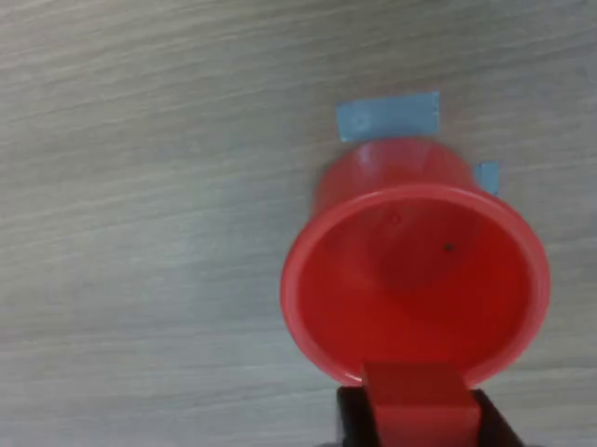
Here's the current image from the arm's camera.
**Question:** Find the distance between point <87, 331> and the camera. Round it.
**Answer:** About 13 in.

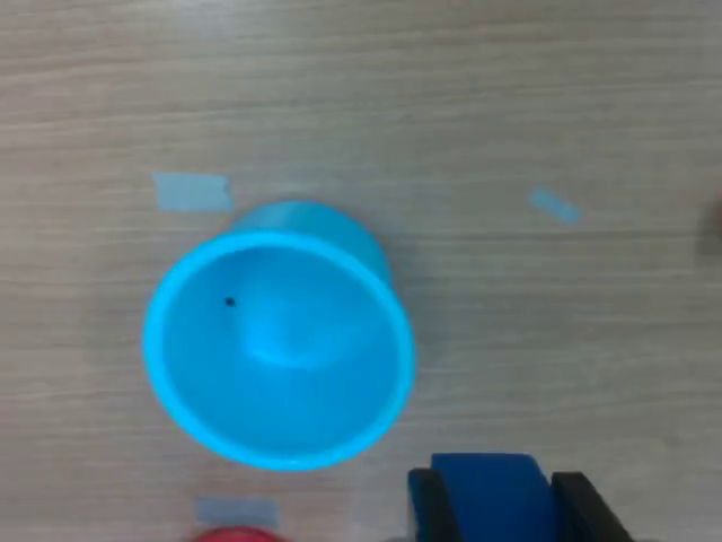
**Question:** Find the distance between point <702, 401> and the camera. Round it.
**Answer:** About 13 in.

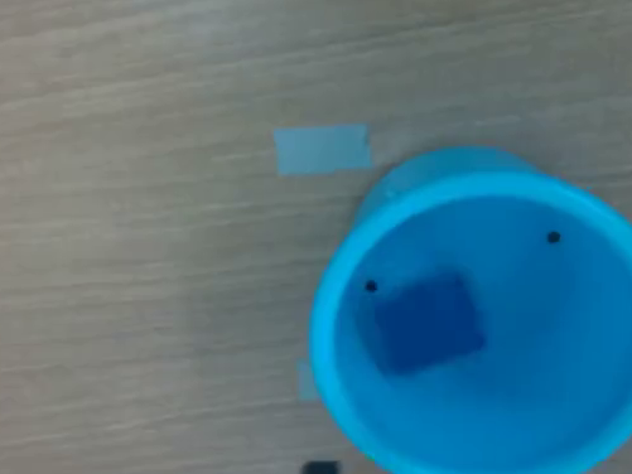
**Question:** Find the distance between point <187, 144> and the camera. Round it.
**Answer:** About 11 in.

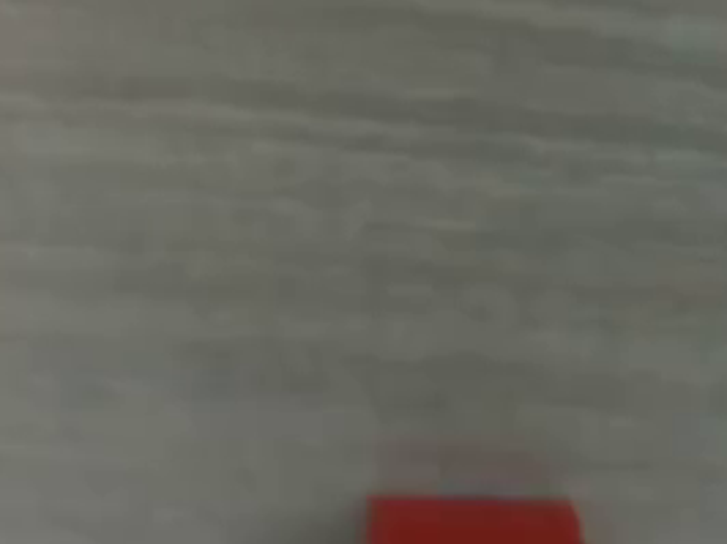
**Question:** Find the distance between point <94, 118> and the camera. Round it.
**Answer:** About 8 in.

